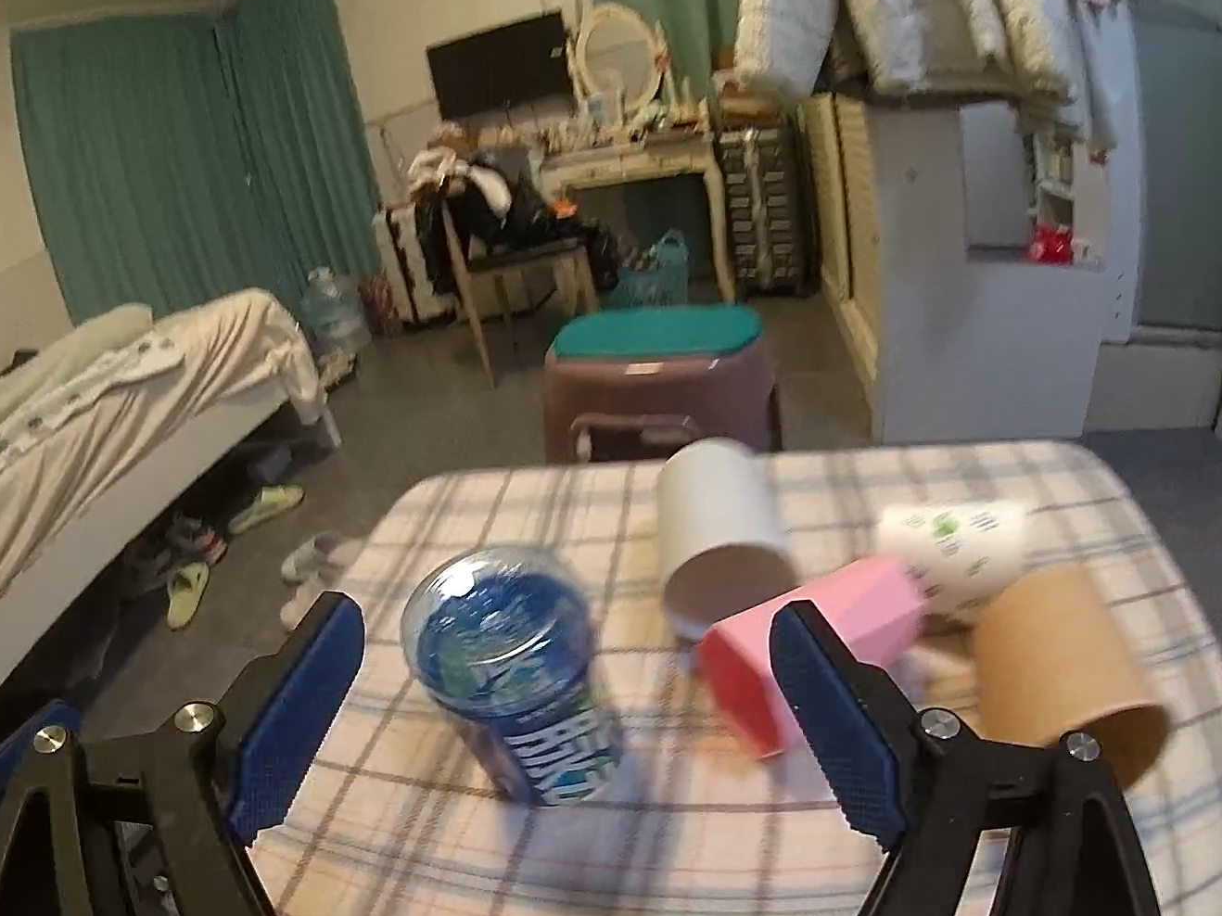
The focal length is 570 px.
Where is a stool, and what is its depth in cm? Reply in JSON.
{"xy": [649, 380], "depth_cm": 73.4}
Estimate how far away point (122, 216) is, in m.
2.19
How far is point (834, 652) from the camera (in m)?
0.09
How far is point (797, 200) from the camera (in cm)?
200.9
